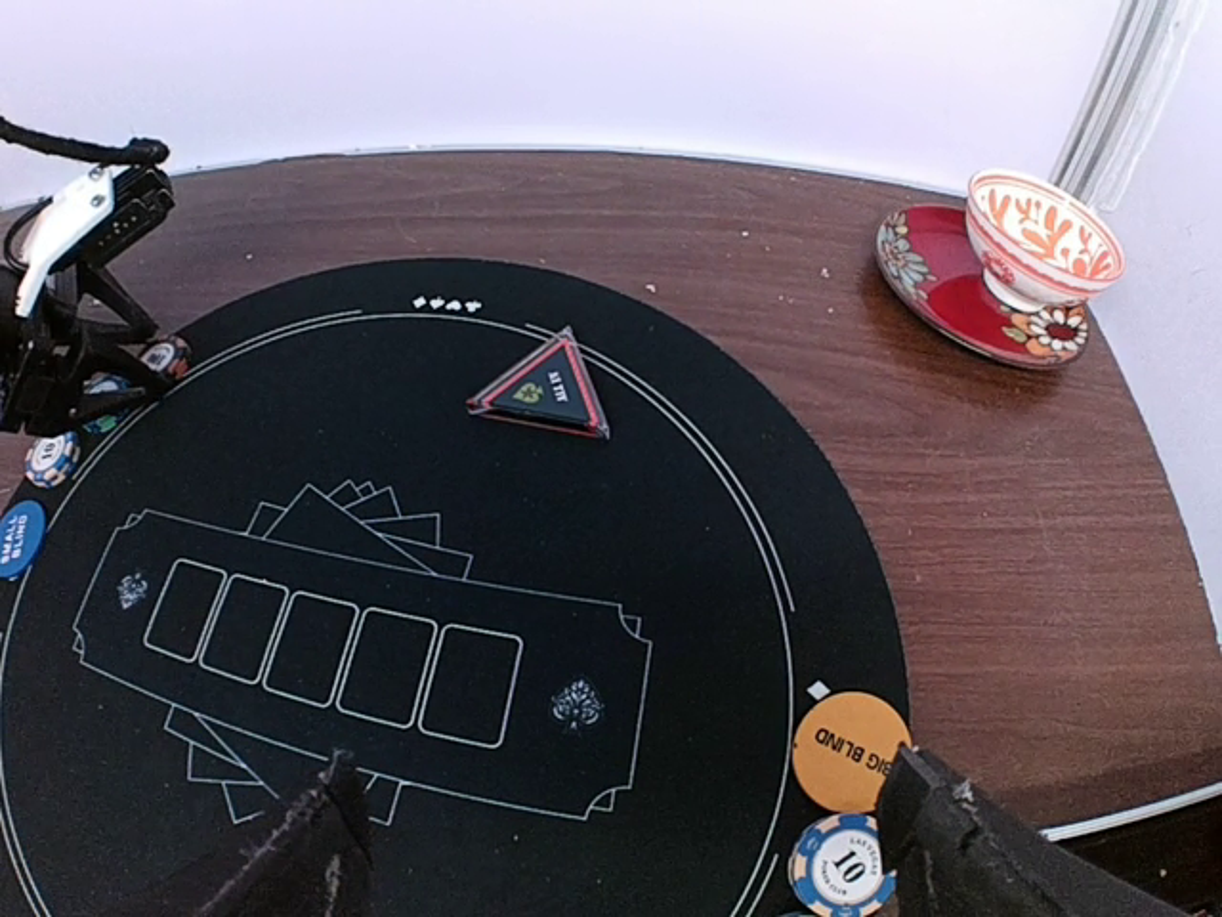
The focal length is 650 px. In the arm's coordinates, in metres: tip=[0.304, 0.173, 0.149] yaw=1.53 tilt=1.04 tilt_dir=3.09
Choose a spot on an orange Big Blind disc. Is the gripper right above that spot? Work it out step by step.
Orange Big Blind disc: at (846, 744)
Spot straight below the gripper: (625, 835)
Offset right in the image: about 0.084 m
Offset up in the image: about 0.028 m
Image right, in the arm's axes = (cos(yaw), sin(yaw)) = (cos(1.53), sin(1.53)) = (0.041, 0.999)
Image up, in the arm's axes = (-sin(yaw), cos(yaw)) = (-0.999, 0.041)
Move = offset right * image right + offset up * image up = 0.084 * (0.041, 0.999) + 0.028 * (-0.999, 0.041) = (-0.025, 0.085) m
Target = tip + move = (0.304, 0.173) + (-0.025, 0.085) = (0.279, 0.258) m
Length of the move = sqrt((-0.025)^2 + 0.085^2) = 0.089 m
Lined up (within 0.02 m)? 0.089 >= 0.02, so no
